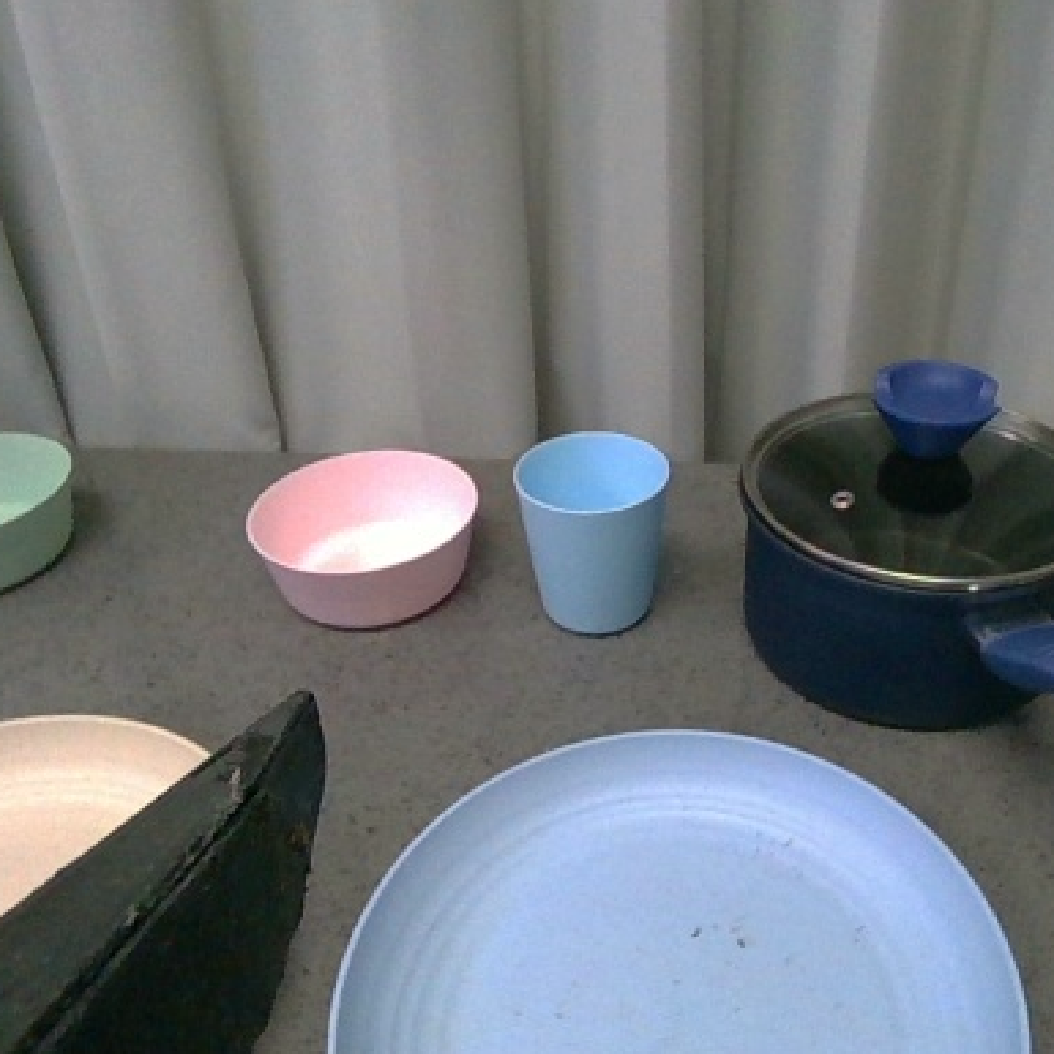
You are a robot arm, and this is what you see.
Estimate the actual length of the blue cup.
10.6 cm
is the blue cup over 3 cm wide
Yes or no?
yes
Edge to edge, how wide is the pink bowl?
11.4 cm
What's the camera's distance to the pink bowl?
62.4 cm
